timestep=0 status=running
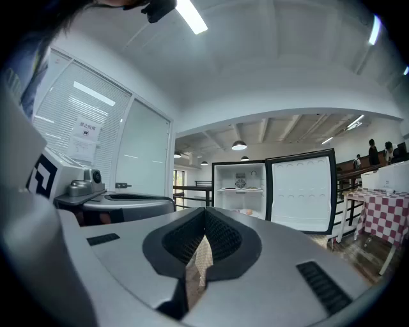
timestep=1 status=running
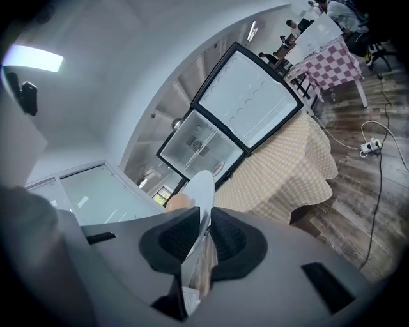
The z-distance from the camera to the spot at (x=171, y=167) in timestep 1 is 0.6 meters.
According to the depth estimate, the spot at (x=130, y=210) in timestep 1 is 1.1 meters from the camera.
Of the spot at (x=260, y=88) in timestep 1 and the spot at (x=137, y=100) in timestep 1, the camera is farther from the spot at (x=137, y=100) in timestep 1.
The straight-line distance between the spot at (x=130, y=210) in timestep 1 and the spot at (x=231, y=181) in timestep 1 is 1.5 meters.
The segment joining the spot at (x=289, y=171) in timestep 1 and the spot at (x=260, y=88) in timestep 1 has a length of 0.4 meters.
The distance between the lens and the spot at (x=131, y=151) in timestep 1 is 1.6 meters.
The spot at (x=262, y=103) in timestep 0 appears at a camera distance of 1.4 meters.
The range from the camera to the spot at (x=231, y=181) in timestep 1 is 0.6 meters.
